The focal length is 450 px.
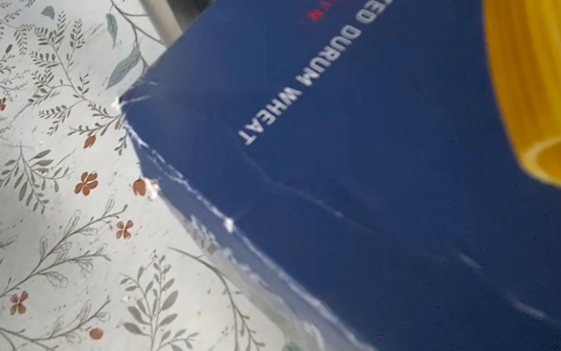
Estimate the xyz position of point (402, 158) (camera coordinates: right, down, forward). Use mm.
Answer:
(20, -3, 92)

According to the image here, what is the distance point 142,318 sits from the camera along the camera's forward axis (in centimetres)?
22.5

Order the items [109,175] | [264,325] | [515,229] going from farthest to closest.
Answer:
1. [109,175]
2. [264,325]
3. [515,229]

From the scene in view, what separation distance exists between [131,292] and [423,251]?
18.5 centimetres

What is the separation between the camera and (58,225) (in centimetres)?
25.8

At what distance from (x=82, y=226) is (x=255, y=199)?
0.660 ft

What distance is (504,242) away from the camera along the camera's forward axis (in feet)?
0.273

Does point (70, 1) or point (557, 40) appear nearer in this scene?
point (557, 40)

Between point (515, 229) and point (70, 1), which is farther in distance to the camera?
point (70, 1)

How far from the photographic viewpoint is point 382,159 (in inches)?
3.64

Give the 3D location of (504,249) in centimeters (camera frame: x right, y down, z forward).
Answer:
(3.2, 1.0, 8.3)

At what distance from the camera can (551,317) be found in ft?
0.257

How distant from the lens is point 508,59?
9.8 cm

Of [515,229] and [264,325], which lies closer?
[515,229]

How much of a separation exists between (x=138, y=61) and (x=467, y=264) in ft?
0.915

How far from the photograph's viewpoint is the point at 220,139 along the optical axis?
0.325 feet

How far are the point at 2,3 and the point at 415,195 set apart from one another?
45.0cm

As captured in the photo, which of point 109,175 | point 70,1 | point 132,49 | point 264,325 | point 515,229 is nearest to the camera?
point 515,229

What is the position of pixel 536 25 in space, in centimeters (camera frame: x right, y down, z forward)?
(4.4, -2.6, 10.0)

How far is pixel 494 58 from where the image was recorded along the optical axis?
9.9 cm

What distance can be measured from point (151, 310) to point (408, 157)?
0.174 m

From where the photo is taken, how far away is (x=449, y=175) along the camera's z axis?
8.9 centimetres
